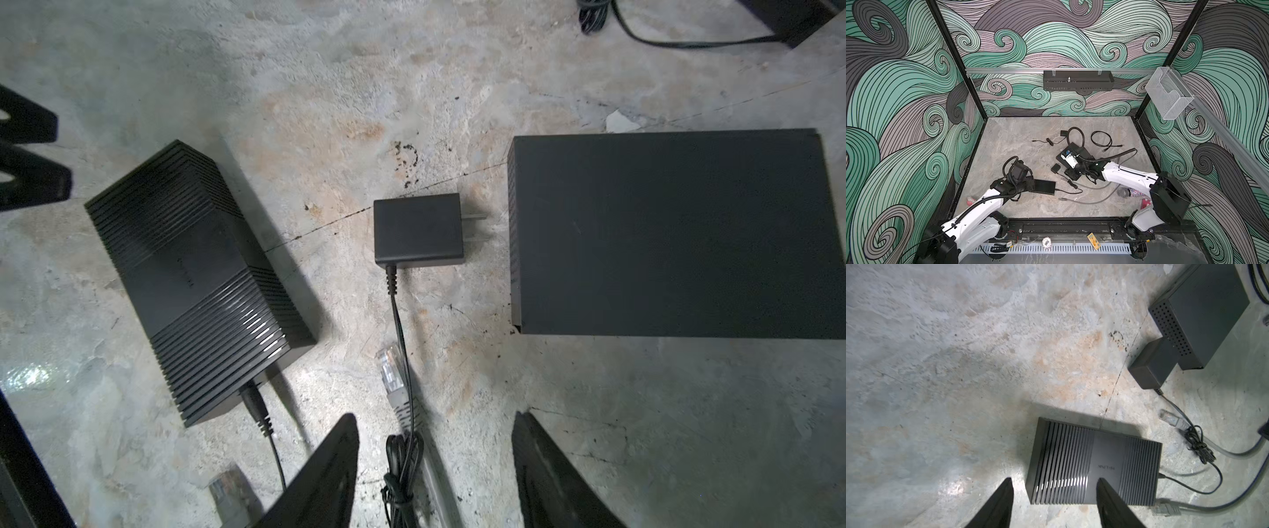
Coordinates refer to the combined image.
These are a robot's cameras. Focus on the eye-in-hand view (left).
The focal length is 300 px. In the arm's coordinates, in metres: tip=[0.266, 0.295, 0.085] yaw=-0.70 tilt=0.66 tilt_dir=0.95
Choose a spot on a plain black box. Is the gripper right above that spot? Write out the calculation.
Plain black box: at (673, 234)
Where the gripper would land: (440, 379)
Offset right in the image ≈ 0.120 m
Offset up in the image ≈ 0.071 m
Image right, in the arm's axes = (cos(yaw), sin(yaw)) = (cos(-0.70), sin(-0.70)) = (0.765, -0.644)
Image up, in the arm's axes = (-sin(yaw), cos(yaw)) = (0.644, 0.765)
Move = offset right · image right + offset up · image up = 0.120 · (0.765, -0.644) + 0.071 · (0.644, 0.765) = (0.138, -0.023) m
Target = tip + move = (0.266, 0.295) + (0.138, -0.023) = (0.404, 0.272) m
Length of the move = √(0.138² + (-0.023)²) = 0.140 m
Lined up (within 0.02 m)? 0.140 ≥ 0.02, so no
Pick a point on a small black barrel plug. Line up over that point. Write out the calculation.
Small black barrel plug: at (254, 404)
Where the gripper would land: (440, 379)
Offset right in the image ≈ -0.100 m
Offset up in the image ≈ -0.010 m
Image right, in the arm's axes = (cos(yaw), sin(yaw)) = (cos(-0.70), sin(-0.70)) = (0.765, -0.644)
Image up, in the arm's axes = (-sin(yaw), cos(yaw)) = (0.644, 0.765)
Move = offset right · image right + offset up · image up = -0.100 · (0.765, -0.644) + (-0.010) · (0.644, 0.765) = (-0.083, 0.057) m
Target = tip + move = (0.266, 0.295) + (-0.083, 0.057) = (0.183, 0.352) m
Length of the move = √((-0.083)² + 0.057²) = 0.101 m
Lined up before moving (within 0.02 m)? 0.101 ≥ 0.02, so no
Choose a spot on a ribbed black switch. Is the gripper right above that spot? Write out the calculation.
Ribbed black switch: at (196, 283)
Where the gripper would land: (440, 379)
Offset right in the image ≈ -0.134 m
Offset up in the image ≈ 0.051 m
Image right, in the arm's axes = (cos(yaw), sin(yaw)) = (cos(-0.70), sin(-0.70)) = (0.765, -0.644)
Image up, in the arm's axes = (-sin(yaw), cos(yaw)) = (0.644, 0.765)
Move = offset right · image right + offset up · image up = -0.134 · (0.765, -0.644) + 0.051 · (0.644, 0.765) = (-0.070, 0.125) m
Target = tip + move = (0.266, 0.295) + (-0.070, 0.125) = (0.196, 0.420) m
Length of the move = √((-0.070)² + 0.125²) = 0.143 m
Lined up (within 0.02 m)? 0.143 ≥ 0.02, so no
